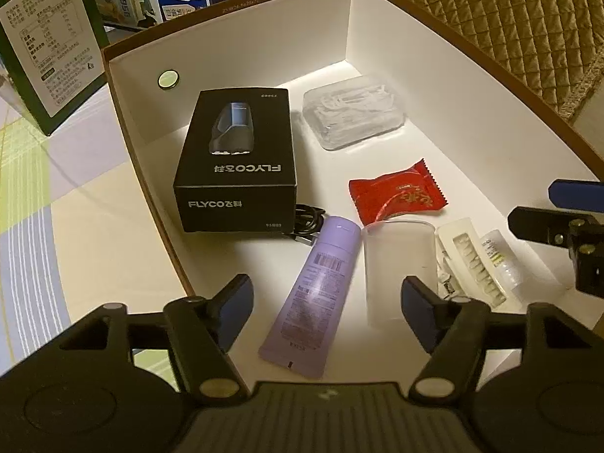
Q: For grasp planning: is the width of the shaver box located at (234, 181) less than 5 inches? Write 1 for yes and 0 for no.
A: 1
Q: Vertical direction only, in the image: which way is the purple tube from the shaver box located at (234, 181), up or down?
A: down
